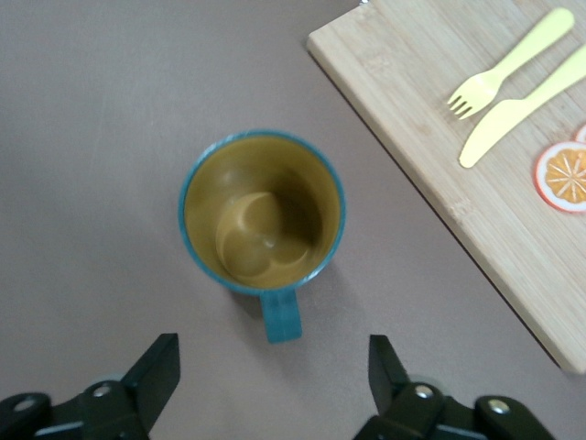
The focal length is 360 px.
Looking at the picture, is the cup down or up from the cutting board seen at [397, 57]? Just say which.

down

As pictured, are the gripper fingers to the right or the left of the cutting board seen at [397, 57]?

left

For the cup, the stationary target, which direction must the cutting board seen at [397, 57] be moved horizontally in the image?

left

